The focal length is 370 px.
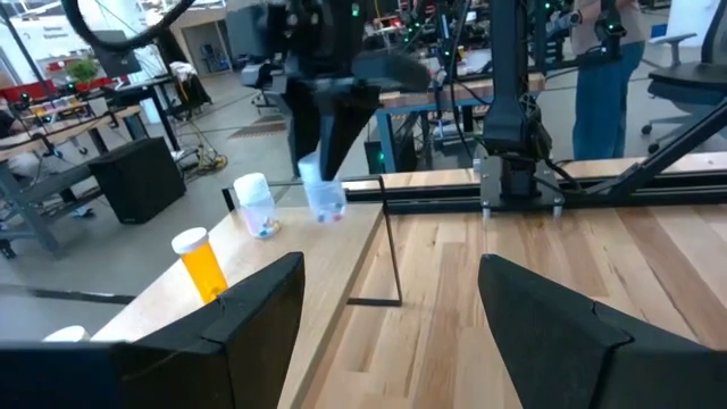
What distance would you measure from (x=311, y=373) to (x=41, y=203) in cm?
398.0

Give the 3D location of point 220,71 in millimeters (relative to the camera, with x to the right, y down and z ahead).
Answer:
(-2140, -2015, 5396)

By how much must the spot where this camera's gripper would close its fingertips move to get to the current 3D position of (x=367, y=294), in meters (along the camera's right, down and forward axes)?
(-0.008, 0.098, 0.386)

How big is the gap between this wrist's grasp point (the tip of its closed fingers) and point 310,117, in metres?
0.221

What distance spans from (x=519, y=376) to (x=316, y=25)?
0.800 feet

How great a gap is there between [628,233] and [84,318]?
2464 mm

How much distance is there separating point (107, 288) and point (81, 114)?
179.2cm

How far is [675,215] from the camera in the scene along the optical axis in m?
0.516

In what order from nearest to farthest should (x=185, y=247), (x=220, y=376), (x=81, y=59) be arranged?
1. (x=220, y=376)
2. (x=185, y=247)
3. (x=81, y=59)

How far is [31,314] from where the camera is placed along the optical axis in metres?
2.117

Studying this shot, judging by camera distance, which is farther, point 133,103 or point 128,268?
point 133,103

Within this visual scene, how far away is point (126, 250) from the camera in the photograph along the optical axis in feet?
8.603

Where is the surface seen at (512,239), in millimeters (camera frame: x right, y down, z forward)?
(216, 46, 541)

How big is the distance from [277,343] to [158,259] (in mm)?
2720

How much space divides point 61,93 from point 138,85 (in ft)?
2.527

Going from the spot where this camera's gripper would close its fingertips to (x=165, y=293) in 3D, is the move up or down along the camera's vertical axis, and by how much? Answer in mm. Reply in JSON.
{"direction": "down", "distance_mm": 59}

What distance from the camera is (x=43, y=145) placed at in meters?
2.596

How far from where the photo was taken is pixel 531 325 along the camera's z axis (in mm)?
81

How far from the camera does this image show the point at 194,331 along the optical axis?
6.1 cm

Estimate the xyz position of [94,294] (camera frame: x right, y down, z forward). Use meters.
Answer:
(-1.616, 0.519, 2.169)

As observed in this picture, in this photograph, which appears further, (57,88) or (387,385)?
(57,88)

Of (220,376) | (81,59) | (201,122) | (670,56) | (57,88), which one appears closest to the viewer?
(220,376)

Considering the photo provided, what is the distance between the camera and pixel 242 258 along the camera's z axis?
35.7 centimetres

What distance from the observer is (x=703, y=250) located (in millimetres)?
446

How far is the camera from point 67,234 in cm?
308.2

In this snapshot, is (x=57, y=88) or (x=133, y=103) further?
(x=133, y=103)

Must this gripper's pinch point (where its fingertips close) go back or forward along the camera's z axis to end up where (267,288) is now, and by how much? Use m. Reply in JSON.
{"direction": "back", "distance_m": 0.030}
